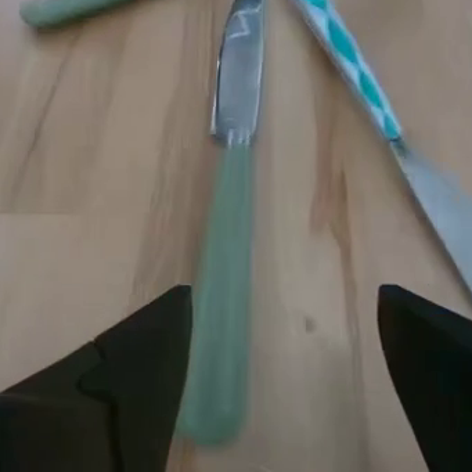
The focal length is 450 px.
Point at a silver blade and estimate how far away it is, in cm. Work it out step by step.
Pixel: (240, 64)
Edges: (219, 57), (262, 62)
Span in the image = sqrt((262 - 219)^2 + (62 - 57)^2) = 43 px
Physical span ≈ 1.9 cm
Depth = focal length * physical span / span in the image = 450 * 1.9 / 43 = 19.9 cm
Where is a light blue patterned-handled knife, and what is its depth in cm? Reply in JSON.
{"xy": [451, 209], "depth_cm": 15.4}
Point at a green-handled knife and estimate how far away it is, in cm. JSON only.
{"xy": [215, 395], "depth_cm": 12.1}
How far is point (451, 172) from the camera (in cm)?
16.6
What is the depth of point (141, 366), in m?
0.07
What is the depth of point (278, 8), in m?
0.22
